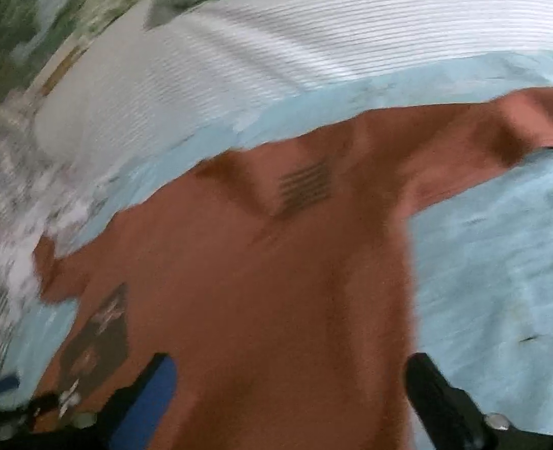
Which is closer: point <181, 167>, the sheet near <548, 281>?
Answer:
The sheet near <548, 281> is closest.
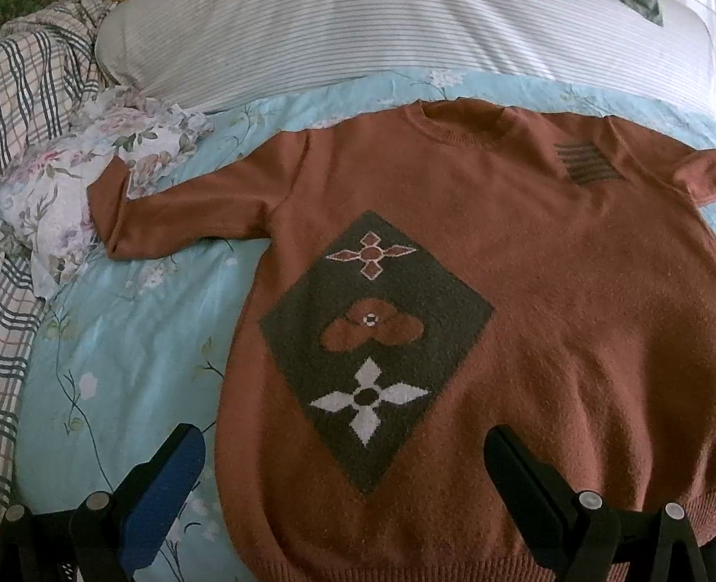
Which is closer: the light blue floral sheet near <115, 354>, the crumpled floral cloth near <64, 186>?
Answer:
The light blue floral sheet is closest.
